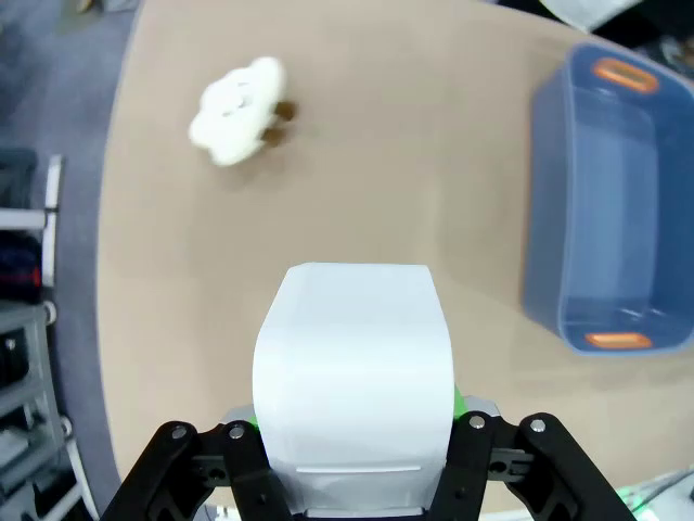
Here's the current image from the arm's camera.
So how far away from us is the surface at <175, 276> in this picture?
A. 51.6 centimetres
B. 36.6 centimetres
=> B.
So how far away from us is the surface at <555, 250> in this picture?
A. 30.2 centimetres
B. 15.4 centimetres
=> A.
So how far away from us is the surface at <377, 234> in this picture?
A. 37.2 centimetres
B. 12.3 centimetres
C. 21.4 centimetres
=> A.
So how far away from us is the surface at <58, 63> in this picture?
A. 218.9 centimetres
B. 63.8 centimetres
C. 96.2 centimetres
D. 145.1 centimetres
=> C.
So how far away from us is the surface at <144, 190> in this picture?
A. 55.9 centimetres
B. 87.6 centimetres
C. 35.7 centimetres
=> C.
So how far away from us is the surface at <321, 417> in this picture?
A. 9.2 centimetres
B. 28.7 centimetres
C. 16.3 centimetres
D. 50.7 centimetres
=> A.
